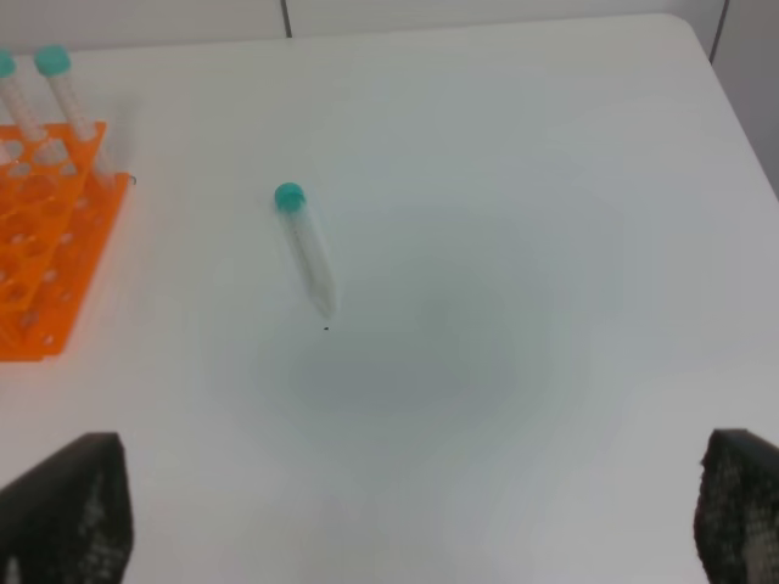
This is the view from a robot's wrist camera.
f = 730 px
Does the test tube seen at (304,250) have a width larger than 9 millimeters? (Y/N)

Y.

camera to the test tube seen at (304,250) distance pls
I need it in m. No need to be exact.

0.51 meters.

